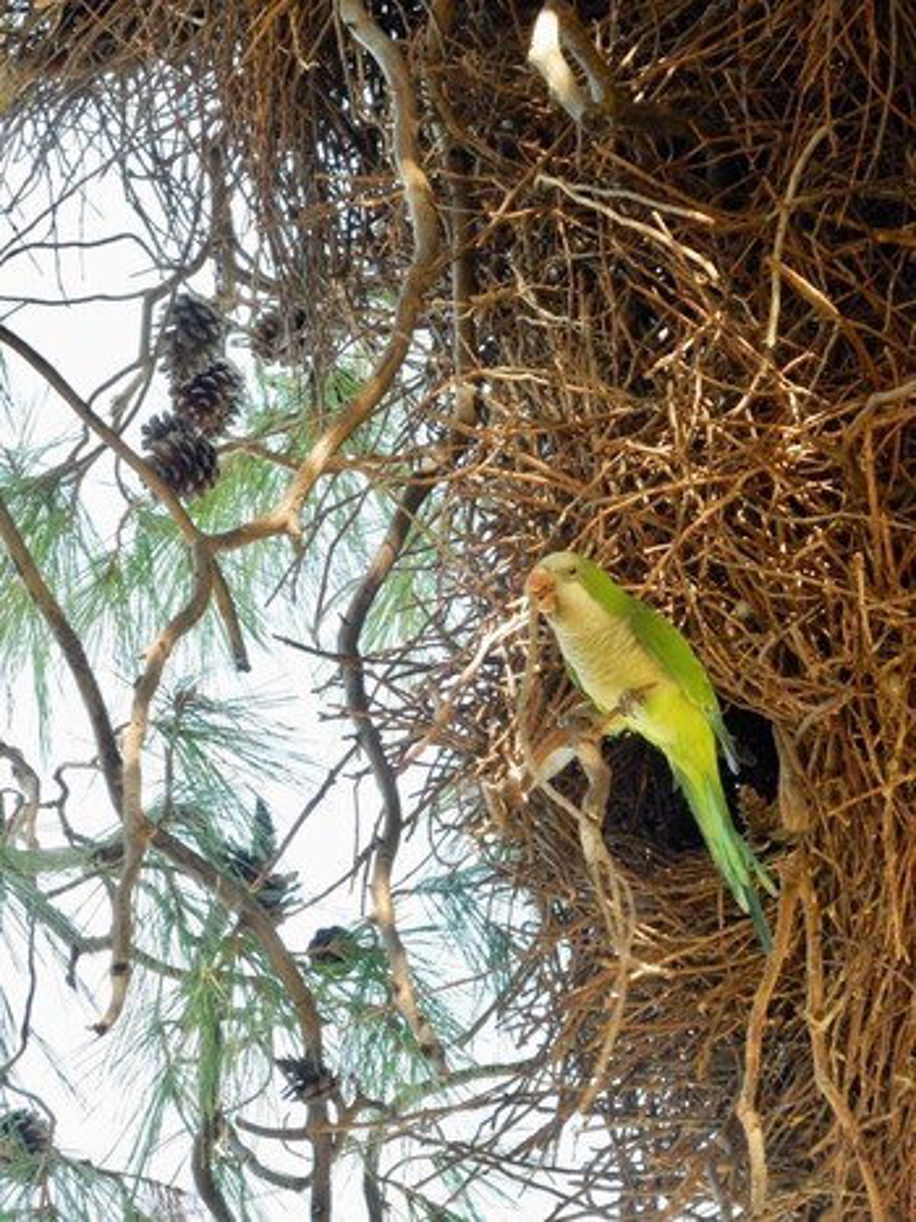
The camera depth at the small pine cone @ 189,336 is 2.80 m.
The camera sees the curved branch @ 132,775 at a depth of 2.37 m.
As the crow flies, point 561,349 to the green parrot @ 652,699 is 0.28 m.
